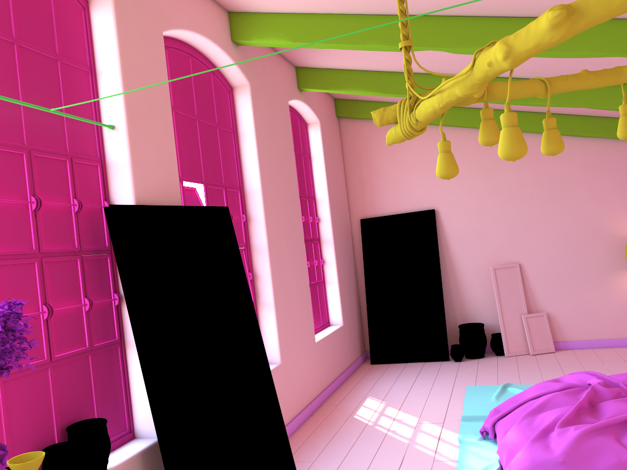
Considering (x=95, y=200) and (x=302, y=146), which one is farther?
(x=302, y=146)

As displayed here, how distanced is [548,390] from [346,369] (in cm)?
330

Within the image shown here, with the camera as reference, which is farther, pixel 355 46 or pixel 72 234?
pixel 355 46

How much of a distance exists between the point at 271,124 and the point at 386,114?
3365 millimetres

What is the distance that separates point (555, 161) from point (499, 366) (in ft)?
9.81

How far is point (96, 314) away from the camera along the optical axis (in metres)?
3.34

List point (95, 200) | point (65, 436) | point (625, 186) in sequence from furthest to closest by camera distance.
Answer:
1. point (625, 186)
2. point (95, 200)
3. point (65, 436)

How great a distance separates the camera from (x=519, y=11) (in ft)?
13.9

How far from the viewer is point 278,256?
5.65 metres

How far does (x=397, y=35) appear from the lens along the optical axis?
4643 millimetres

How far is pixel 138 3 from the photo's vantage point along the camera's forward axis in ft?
12.3

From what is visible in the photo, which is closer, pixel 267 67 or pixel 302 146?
pixel 267 67

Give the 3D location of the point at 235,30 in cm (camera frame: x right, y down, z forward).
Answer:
(-74, -199, 513)

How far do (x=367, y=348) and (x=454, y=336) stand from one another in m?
1.35

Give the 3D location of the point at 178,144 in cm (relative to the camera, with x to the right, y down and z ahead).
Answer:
(-110, -79, 444)

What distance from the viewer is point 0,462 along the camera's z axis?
2009mm

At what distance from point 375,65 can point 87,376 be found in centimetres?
470

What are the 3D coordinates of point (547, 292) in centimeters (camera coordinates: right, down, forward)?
(332, 73, 772)

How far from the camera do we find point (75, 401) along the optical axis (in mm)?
3106

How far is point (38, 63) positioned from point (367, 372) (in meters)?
5.84

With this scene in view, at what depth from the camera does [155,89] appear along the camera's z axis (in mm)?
3836

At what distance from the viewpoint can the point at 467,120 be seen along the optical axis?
7.89 m

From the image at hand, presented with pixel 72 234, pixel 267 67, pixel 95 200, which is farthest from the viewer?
pixel 267 67
